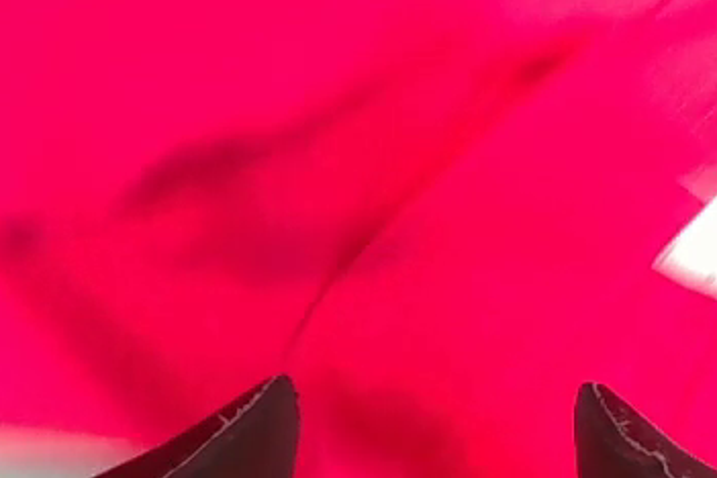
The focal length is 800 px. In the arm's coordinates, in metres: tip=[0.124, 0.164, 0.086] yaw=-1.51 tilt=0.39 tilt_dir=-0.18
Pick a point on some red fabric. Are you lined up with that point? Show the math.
Red fabric: at (203, 103)
Where the gripper would land: (419, 252)
Offset right in the image ≈ -0.049 m
Offset up in the image ≈ 0.041 m
Image right, in the arm's axes = (cos(yaw), sin(yaw)) = (cos(-1.51), sin(-1.51)) = (0.061, -0.998)
Image up, in the arm's axes = (-sin(yaw), cos(yaw)) = (0.998, 0.061)
Move = offset right · image right + offset up · image up = -0.049 · (0.061, -0.998) + 0.041 · (0.998, 0.061) = (0.038, 0.051) m
New position = tip + move = (0.124, 0.164) + (0.038, 0.051) = (0.162, 0.215) m
Distance to move = √(0.038² + 0.051²) = 0.064 m
Lined up (within 0.02 m)? 0.064 ≥ 0.02, so no
